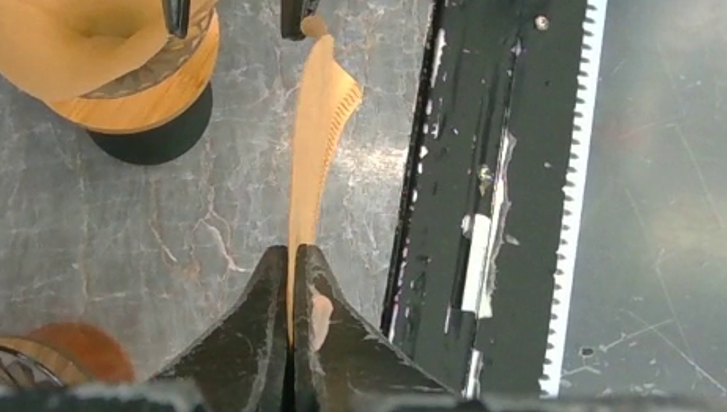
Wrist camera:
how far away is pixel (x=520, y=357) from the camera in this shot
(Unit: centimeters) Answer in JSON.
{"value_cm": 50}
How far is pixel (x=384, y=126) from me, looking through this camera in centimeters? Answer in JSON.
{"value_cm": 50}
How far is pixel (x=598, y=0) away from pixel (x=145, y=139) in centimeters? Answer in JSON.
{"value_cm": 36}
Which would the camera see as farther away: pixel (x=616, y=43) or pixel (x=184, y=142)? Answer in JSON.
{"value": "pixel (x=616, y=43)"}
